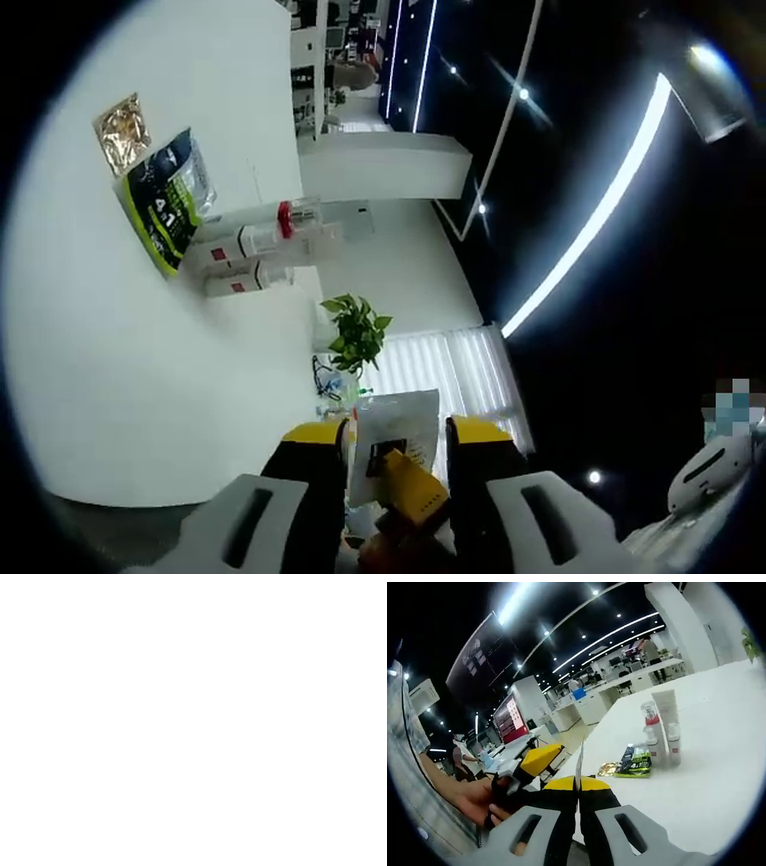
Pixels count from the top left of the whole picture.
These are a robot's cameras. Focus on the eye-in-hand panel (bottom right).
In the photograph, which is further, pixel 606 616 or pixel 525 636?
pixel 606 616

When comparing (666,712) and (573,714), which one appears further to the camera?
(573,714)

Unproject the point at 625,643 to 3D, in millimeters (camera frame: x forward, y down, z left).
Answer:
(4958, -3851, -2337)

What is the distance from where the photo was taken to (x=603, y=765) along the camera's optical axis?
41.5 centimetres

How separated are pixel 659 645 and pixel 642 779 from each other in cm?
642.3

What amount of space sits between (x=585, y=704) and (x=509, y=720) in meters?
2.51

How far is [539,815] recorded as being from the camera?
5.2 centimetres

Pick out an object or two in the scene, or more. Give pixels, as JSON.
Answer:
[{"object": "thin sachet", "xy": [580, 759]}]

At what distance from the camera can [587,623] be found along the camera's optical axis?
3.12m

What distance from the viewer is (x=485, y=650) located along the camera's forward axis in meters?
0.42

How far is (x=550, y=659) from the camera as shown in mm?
4718

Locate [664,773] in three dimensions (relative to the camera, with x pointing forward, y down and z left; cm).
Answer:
(24.1, 13.0, -21.9)

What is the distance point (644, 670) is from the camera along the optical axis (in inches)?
95.92

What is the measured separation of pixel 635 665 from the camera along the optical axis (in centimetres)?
360.6

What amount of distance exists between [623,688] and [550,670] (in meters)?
3.50

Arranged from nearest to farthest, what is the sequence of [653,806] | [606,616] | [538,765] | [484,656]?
[538,765] < [653,806] < [484,656] < [606,616]

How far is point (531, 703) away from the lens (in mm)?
4670

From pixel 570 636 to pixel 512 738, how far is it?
424.0 cm
